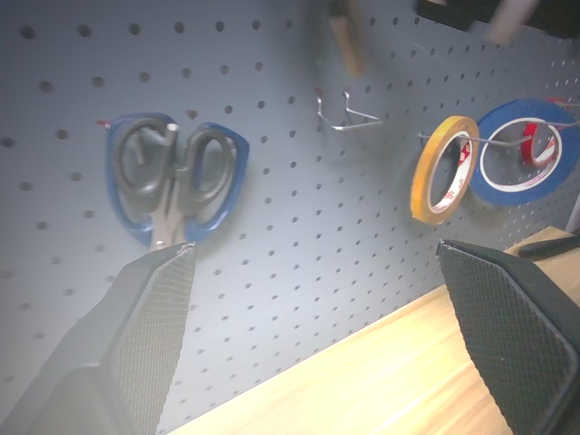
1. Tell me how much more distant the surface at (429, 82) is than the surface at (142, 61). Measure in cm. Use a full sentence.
Behind the surface at (142, 61), at a greater camera distance, sits the surface at (429, 82), by 12.0 cm.
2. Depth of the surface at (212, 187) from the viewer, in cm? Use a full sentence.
In this image, the depth of the surface at (212, 187) is roughly 22.7 cm.
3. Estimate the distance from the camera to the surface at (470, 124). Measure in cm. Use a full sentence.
The z-distance from the camera to the surface at (470, 124) is 32.4 cm.
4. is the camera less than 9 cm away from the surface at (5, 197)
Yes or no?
no
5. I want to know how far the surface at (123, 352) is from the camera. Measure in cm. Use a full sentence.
The surface at (123, 352) appears at a camera distance of 6.1 cm.
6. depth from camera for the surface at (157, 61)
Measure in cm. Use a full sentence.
From the viewpoint of this photo, the surface at (157, 61) is 19.9 cm away.
